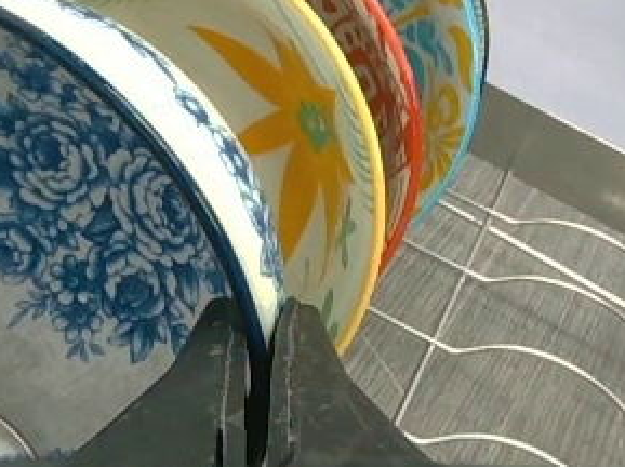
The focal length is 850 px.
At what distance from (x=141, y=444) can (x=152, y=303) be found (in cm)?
8.1

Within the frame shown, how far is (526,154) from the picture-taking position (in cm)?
34.6

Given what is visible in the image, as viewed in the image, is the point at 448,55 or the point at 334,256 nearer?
the point at 334,256

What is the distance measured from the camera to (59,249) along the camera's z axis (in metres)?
0.170

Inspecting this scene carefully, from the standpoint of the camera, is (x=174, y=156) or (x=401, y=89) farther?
(x=401, y=89)

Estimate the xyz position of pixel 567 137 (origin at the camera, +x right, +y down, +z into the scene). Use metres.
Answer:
(0.100, -0.038, 0.339)

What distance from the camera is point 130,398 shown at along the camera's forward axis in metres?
0.171

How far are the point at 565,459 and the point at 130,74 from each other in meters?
0.236

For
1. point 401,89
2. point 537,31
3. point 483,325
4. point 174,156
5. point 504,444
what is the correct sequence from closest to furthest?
1. point 174,156
2. point 401,89
3. point 504,444
4. point 483,325
5. point 537,31

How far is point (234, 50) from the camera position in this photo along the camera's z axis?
0.182 metres

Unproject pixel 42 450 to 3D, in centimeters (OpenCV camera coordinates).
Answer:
(-5.8, 4.6, 17.8)

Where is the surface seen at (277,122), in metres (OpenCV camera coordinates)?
(-0.008, -0.024, 0.183)

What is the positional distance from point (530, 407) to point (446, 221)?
97mm

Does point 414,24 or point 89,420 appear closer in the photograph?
point 89,420

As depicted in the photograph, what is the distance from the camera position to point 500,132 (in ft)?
1.122

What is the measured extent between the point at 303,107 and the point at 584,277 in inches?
9.56

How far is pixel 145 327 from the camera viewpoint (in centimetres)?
16.6

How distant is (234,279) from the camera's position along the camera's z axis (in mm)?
120

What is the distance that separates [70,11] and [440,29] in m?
0.135

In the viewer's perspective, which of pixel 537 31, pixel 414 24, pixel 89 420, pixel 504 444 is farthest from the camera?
pixel 537 31

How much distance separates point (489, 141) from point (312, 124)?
0.181 m

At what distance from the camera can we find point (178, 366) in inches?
4.34

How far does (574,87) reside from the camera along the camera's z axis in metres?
0.534
